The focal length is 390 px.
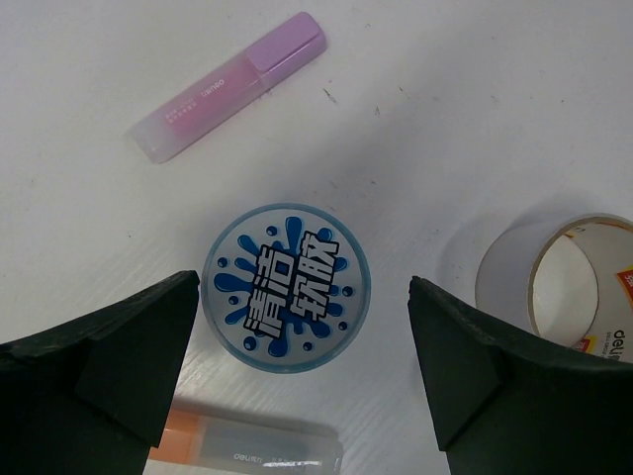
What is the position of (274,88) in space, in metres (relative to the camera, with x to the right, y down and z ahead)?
(-0.024, -0.086, 0.217)

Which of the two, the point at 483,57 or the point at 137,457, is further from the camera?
the point at 483,57

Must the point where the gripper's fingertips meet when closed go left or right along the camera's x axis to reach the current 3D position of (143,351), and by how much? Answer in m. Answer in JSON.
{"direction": "left", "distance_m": 0.041}

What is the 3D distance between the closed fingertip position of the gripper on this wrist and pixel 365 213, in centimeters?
8.4

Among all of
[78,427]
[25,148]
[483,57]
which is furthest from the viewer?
[483,57]

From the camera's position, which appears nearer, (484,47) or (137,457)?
(137,457)

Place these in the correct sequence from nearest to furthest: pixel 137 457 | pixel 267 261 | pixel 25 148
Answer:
1. pixel 137 457
2. pixel 267 261
3. pixel 25 148

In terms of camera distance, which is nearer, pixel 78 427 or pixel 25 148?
pixel 78 427

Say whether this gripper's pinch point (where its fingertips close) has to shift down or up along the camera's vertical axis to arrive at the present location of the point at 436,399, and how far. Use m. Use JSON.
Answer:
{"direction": "down", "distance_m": 0.030}

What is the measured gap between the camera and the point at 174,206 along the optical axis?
8.17 inches

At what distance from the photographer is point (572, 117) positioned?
239 mm

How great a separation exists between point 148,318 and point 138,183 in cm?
12.0

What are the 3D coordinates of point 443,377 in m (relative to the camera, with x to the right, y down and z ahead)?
(0.036, 0.038, 0.108)

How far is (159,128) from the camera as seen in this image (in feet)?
0.661

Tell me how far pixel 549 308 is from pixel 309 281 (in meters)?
0.167

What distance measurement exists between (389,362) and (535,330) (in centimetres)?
7.6

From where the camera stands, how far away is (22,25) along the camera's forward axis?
203 millimetres

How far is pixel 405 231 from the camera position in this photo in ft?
0.728

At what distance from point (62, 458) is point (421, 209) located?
0.195 meters

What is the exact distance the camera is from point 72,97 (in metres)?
0.204

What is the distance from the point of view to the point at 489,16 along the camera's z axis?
236mm

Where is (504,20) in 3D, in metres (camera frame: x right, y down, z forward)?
(0.116, -0.136, 0.237)

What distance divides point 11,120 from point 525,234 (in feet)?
0.911

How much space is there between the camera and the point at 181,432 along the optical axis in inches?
7.38

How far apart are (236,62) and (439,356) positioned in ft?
0.577

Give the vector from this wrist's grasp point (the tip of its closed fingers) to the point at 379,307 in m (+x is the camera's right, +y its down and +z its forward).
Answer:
(0.041, 0.020, 0.068)

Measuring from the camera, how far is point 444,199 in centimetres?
22.6
